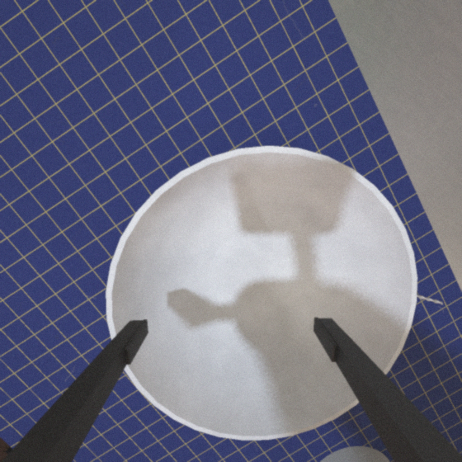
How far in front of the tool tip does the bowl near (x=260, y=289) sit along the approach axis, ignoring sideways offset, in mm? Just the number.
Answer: 60
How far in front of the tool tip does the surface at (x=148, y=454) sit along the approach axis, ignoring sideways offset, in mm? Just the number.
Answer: 54
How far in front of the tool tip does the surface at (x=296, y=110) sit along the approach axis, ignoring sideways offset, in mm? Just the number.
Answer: 69
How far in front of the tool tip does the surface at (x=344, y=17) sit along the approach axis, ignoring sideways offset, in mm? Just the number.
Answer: 72
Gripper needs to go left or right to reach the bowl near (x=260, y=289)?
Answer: right
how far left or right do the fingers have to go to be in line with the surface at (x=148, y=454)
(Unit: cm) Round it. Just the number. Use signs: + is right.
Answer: -8
